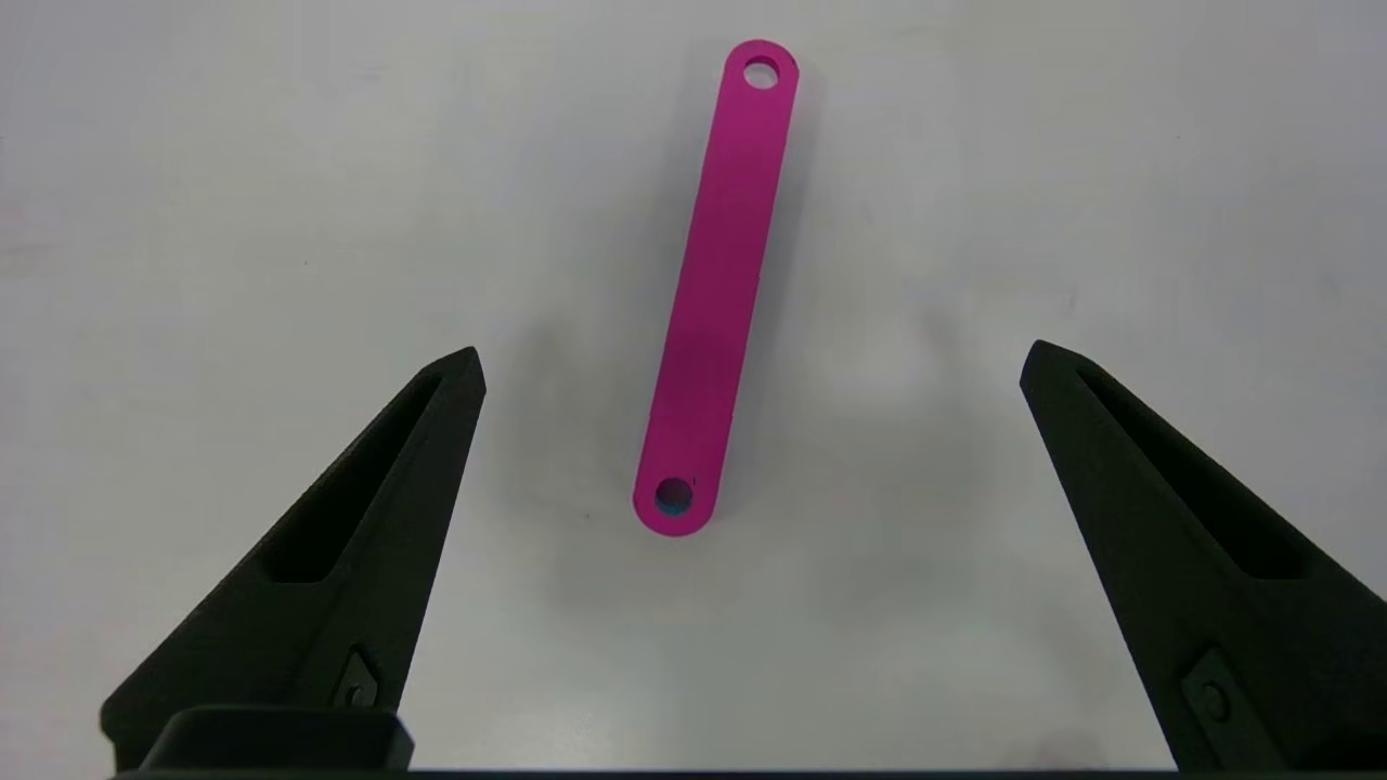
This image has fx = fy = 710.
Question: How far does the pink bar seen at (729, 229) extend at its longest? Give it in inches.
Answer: Physically, the pink bar seen at (729, 229) is about 5.1 in in length.

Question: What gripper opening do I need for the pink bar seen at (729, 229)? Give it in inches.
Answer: Edge to edge, the pink bar seen at (729, 229) spans 0.7 in.

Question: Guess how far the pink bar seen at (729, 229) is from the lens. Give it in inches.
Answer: Relative to the camera, the pink bar seen at (729, 229) sits at a depth of 7.0 in.

